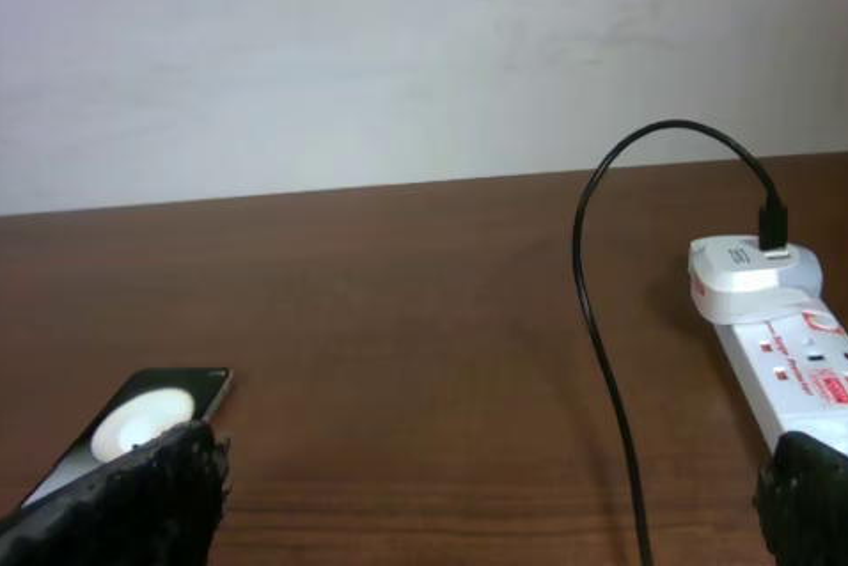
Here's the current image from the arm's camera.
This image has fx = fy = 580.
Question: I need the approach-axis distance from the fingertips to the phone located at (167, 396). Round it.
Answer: about 21 cm

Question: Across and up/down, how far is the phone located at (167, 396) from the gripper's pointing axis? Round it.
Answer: left 21 cm, down 16 cm

